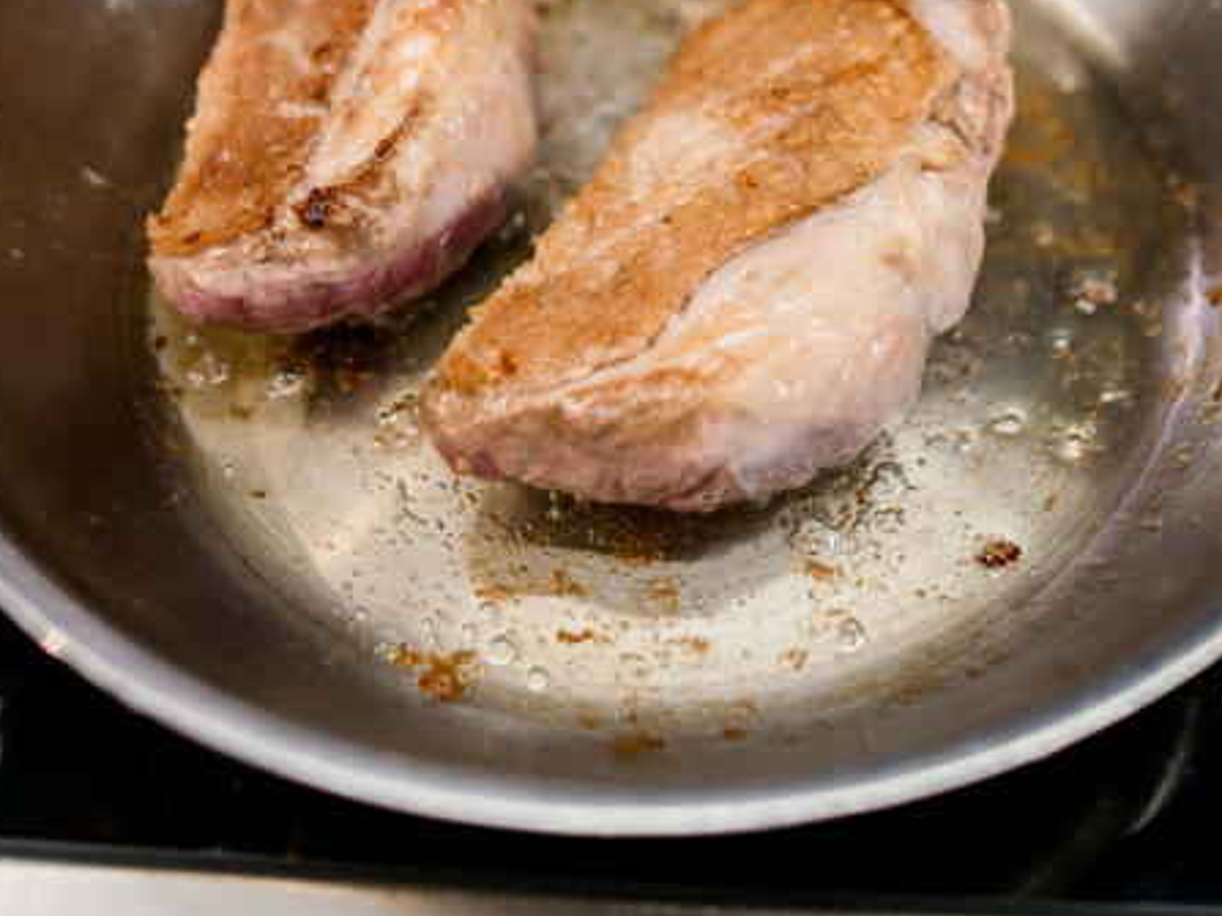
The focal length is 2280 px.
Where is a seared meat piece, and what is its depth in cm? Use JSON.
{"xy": [747, 255], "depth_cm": 40.5}
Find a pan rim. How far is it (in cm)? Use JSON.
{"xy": [537, 791], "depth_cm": 32.9}
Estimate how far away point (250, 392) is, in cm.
43.0
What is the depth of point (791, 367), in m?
0.392
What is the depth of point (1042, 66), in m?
0.489
